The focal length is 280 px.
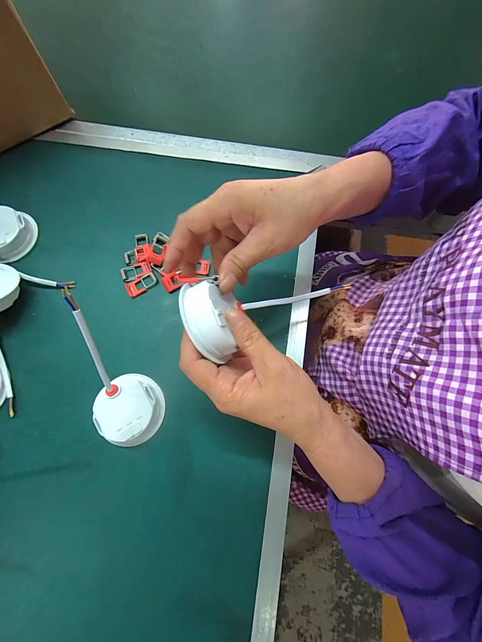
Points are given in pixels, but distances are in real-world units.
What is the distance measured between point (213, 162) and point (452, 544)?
18.32 inches

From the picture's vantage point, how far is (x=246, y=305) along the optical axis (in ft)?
0.817

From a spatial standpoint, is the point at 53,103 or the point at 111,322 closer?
the point at 111,322

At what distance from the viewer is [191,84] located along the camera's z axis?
46.9 centimetres

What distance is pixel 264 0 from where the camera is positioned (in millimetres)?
507

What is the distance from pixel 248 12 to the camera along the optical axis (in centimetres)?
50.4

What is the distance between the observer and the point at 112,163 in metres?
0.387

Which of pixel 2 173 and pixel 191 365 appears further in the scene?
pixel 2 173

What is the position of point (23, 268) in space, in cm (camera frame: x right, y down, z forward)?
(-26.5, -6.3, 33.3)

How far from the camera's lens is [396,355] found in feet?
0.771

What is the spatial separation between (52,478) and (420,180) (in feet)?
1.458

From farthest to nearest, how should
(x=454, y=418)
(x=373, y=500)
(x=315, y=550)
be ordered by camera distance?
(x=315, y=550) > (x=373, y=500) > (x=454, y=418)

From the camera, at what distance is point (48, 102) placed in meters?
0.376

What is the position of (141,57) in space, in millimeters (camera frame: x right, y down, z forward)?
(-163, -432, 459)

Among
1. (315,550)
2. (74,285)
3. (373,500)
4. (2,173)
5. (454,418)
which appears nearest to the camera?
(454,418)

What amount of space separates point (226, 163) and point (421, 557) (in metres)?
0.455

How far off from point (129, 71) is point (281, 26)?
275 millimetres

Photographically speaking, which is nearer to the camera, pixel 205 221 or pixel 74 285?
pixel 205 221

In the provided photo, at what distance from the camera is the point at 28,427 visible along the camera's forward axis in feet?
0.938

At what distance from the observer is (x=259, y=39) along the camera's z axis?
1.578 ft

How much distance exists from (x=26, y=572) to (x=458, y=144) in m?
0.555

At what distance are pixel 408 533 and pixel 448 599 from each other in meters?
0.039

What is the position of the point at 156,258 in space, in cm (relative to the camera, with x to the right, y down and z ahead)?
(-10.3, -7.6, 33.4)
